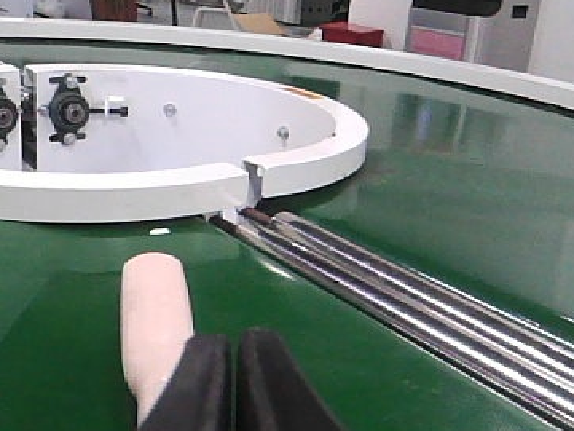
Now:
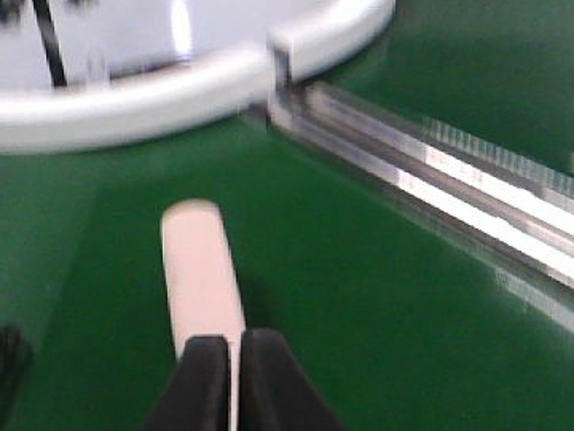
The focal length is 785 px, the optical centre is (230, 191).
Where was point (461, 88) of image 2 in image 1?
[420, 229]
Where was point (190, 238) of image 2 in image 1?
[153, 274]
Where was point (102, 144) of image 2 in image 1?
[71, 223]
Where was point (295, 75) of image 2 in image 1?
[265, 197]
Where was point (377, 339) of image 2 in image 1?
hidden
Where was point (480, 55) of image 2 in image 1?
[440, 208]
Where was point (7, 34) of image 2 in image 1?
out of view
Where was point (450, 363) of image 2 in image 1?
out of view
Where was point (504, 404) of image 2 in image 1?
out of view
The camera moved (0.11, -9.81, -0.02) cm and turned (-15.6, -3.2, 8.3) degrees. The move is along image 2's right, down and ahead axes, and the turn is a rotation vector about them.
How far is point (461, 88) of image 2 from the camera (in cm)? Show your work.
Same point in image 1: (420, 229)
Lens distortion: small
Corrected for the turn = (420, 229) rotated by (15.6, 3.2, -8.3) degrees = (461, -21)
Disparity in y = -21 − 88 = -109 px
Pixels from centre = -21 − 191 = -212 px
Depth = (focal length × move down − pixels from centre × move ahead) / disparity = (785 × (-9.81) − (-212) × (-0.02)) / (-109) = (-7700.85 − 4.24) / (-109) = -7705.09 / (-109) = 70.7 cm
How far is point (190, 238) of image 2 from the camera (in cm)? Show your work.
Same point in image 1: (153, 274)
Lens distortion: small
Corrected for the turn = (153, 274) rotated by (15.6, 3.2, -8.3) degrees = (194, 67)
Disparity in y = 67 − 238 = -171 px
Pixels from centre = 67 − 191 = -124 px
Depth = (focal length × move down − pixels from centre × move ahead) / disparity = (785 × (-9.81) − (-124) × (-0.02)) / (-171) = (-7700.85 − 2.48) / (-171) = -7703.33 / (-171) = 45.0 cm
